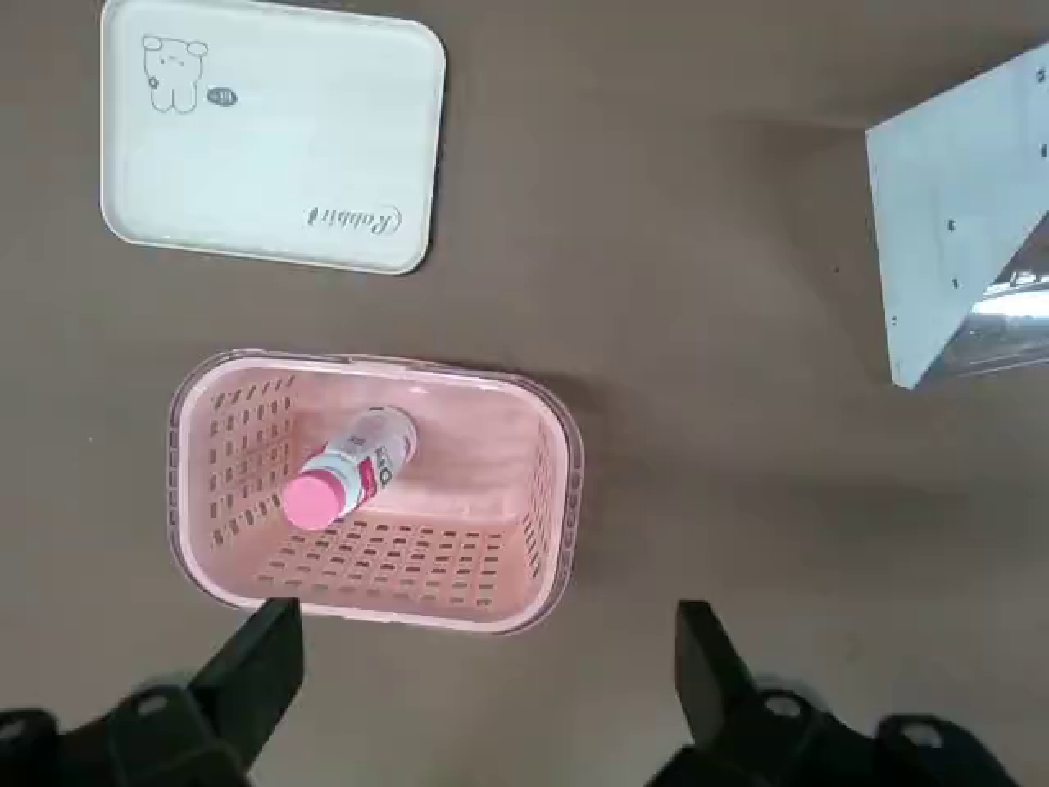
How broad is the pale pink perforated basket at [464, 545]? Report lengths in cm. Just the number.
20
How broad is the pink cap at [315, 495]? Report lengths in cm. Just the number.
4
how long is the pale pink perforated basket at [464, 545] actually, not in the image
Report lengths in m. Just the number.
0.30
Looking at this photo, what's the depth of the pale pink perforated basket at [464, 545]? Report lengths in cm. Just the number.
60
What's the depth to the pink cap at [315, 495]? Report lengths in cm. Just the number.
43
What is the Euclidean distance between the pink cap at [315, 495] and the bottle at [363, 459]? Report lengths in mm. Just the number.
57
